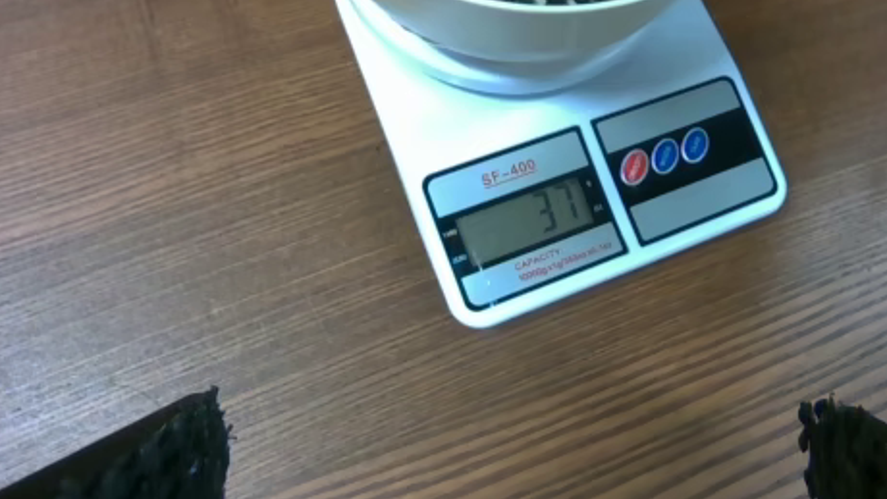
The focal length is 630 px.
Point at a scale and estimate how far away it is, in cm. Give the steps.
Position in the image: (571, 182)
Edge pixels: (392, 152), (716, 27)
Size in the image = √((716 - 392)² + (152 - 27)²) = 347 px
Physical size ≈ 15.1 cm
Distance = focal length × physical size / size in the image = 630 × 15.1 / 347 = 27.4 cm
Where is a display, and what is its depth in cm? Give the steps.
Position in the image: (519, 222)
Edge pixels: (465, 244), (584, 199)
Size in the image = √((584 - 465)² + (244 - 199)²) = 127 px
Physical size ≈ 5.1 cm
Distance = focal length × physical size / size in the image = 630 × 5.1 / 127 = 25.3 cm
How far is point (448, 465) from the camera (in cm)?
23.5
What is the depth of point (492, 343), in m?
0.250
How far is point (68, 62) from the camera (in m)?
0.260
